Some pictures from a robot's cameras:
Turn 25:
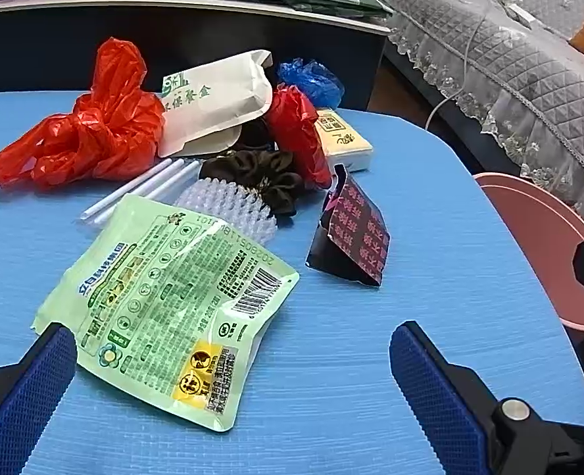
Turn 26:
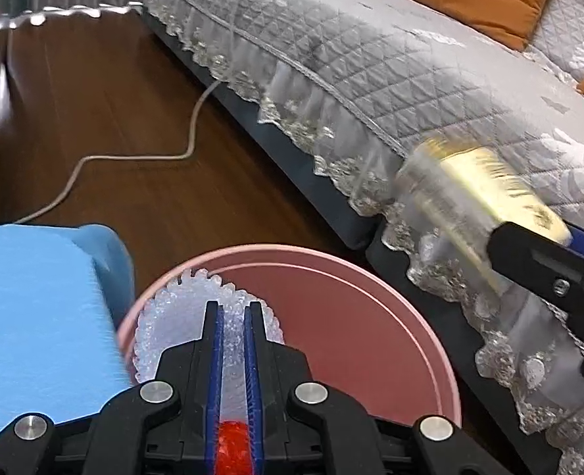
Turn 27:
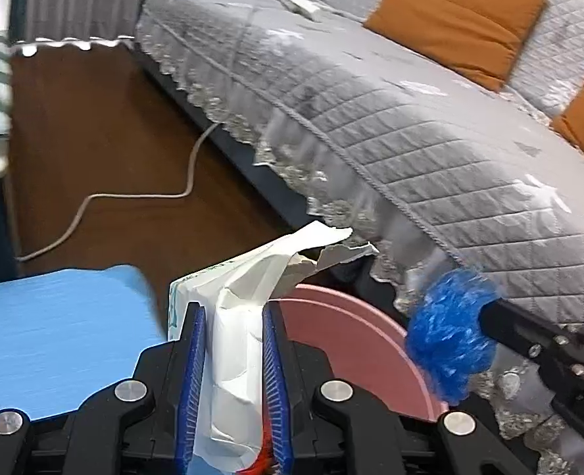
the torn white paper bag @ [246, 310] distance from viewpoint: 126 mm
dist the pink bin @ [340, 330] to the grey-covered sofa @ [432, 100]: 419 mm
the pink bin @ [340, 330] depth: 423 mm
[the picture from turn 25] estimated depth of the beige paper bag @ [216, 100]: 295 mm
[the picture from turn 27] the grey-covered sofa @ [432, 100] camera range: 618 mm
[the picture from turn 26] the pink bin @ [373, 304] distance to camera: 344 mm
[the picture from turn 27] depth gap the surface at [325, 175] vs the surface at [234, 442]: 612 mm
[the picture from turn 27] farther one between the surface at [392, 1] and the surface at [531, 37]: the surface at [392, 1]
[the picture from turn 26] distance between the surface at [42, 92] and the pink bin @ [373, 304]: 1075 mm
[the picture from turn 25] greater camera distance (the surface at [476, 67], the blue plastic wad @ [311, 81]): the surface at [476, 67]
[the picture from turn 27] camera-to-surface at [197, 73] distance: 1039 mm
